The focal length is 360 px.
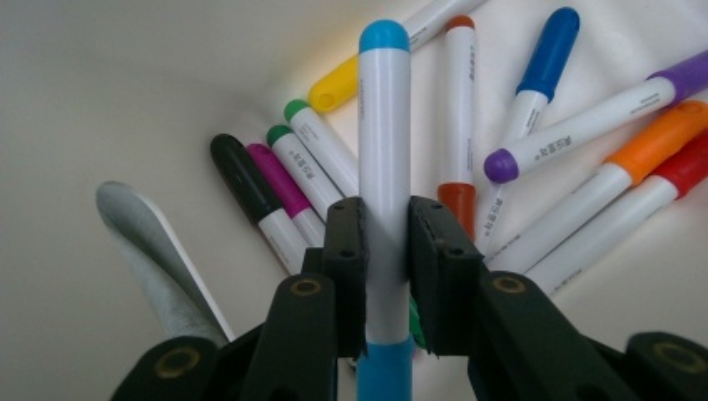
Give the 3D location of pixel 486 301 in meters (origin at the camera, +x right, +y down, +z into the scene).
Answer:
(0.024, 0.018, 0.066)

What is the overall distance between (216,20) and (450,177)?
0.120 m

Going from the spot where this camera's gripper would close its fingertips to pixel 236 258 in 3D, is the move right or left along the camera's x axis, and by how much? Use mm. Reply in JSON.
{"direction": "left", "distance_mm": 58}

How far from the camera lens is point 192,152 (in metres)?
0.158

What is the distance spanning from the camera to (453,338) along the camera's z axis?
7.5cm

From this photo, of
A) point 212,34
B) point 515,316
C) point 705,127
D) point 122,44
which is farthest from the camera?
point 705,127

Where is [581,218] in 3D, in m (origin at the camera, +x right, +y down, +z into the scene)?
(0.111, 0.009, 0.175)

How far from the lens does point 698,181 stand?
0.168m

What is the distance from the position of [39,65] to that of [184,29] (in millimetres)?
49

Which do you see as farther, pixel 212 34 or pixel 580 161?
pixel 580 161

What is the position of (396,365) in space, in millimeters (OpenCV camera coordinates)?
(12, 45, 98)

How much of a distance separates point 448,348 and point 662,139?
16.4cm

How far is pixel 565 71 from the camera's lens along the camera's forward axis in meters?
0.185

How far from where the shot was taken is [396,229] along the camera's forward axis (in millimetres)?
91

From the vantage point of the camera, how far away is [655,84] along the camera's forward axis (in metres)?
0.165

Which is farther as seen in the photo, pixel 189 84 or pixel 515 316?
pixel 189 84

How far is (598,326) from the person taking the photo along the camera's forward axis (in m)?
0.173

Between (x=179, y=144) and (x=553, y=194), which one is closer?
(x=179, y=144)

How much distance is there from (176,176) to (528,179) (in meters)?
0.163

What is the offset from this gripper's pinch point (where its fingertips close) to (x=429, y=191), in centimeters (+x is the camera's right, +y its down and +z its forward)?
(3.1, -1.1, 7.5)

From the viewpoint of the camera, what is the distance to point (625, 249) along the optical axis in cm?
17.6

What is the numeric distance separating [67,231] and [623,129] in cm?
22.4

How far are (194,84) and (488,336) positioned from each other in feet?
0.479

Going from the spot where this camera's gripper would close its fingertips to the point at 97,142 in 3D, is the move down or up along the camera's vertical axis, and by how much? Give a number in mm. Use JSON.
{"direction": "up", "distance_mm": 24}

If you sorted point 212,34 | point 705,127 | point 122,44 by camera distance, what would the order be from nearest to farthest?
point 122,44 < point 212,34 < point 705,127

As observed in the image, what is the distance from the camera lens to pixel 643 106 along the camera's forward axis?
163 millimetres

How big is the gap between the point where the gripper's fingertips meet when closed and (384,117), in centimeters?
3.4
